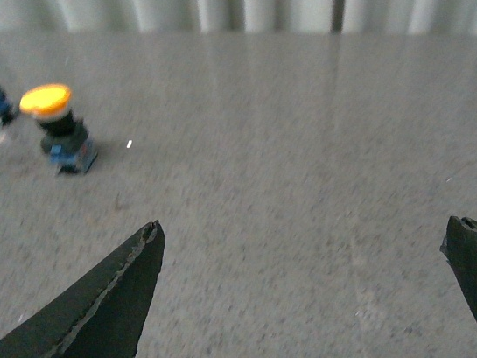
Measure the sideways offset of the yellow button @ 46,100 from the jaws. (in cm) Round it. 19 to the left
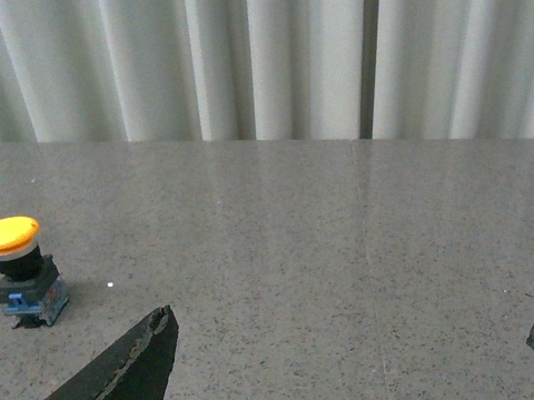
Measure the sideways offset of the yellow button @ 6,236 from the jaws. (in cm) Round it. 20 to the left
